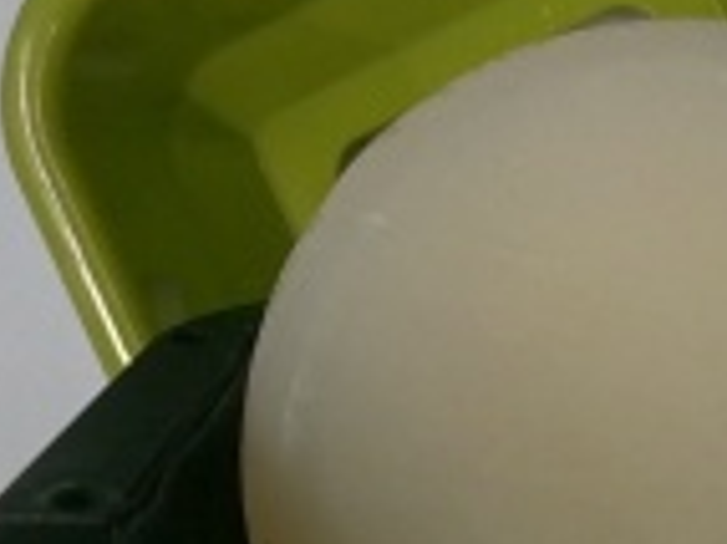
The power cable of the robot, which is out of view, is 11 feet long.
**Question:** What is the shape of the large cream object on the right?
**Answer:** Rounded

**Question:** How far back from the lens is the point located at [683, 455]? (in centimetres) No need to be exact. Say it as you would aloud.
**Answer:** Seven centimetres

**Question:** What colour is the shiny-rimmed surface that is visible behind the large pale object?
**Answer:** Yellowish green

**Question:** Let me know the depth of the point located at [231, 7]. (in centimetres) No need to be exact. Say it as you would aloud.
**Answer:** Thirteen centimetres

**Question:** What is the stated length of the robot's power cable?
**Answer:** 11 feet

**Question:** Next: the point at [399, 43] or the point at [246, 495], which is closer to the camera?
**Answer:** The point at [246, 495]

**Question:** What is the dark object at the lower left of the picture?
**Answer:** A gripper finger

